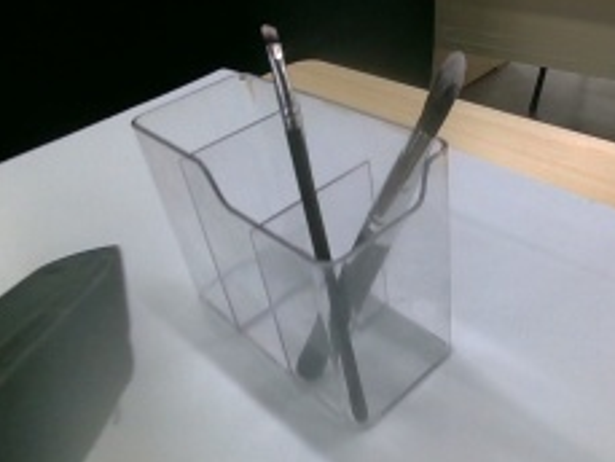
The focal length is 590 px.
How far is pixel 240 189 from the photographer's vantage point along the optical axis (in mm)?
254

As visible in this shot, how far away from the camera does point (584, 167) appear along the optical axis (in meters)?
0.379

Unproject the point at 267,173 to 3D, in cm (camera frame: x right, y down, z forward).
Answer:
(-1.7, -2.6, 26.0)

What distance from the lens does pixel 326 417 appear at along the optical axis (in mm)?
232

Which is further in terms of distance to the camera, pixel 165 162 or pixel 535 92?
pixel 535 92

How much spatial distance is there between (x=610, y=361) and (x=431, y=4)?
4.005 ft

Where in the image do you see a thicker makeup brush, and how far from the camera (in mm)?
(398, 186), 194 mm

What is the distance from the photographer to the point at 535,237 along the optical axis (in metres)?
0.296

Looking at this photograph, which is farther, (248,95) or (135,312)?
(135,312)

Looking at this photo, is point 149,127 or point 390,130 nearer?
point 390,130

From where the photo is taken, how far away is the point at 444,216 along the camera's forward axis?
201 millimetres

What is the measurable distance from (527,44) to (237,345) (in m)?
1.454

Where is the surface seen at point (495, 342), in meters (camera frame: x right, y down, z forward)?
(0.081, 0.048, 0.246)

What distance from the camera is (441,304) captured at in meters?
0.225

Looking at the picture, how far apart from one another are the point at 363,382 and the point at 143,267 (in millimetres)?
173

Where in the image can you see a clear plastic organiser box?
[299, 261]

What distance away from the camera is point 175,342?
0.283 meters

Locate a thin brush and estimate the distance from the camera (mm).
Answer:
[310, 194], 211 mm

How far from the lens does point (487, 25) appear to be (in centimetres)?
154.2

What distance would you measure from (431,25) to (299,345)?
1.252m
